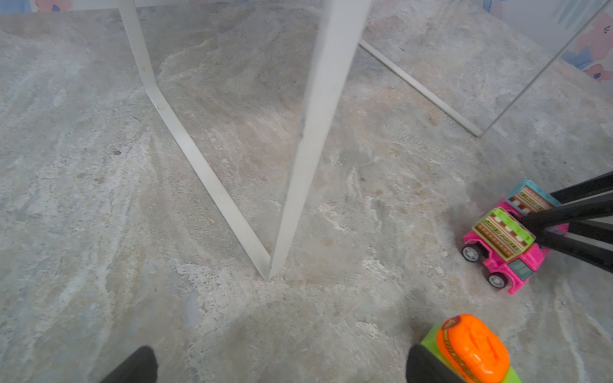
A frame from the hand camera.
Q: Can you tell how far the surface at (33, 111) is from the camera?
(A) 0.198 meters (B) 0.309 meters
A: (A) 0.198 meters
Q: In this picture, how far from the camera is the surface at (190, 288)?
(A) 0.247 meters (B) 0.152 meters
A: (B) 0.152 meters
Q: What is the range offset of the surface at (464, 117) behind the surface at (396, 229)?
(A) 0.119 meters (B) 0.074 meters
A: (A) 0.119 meters
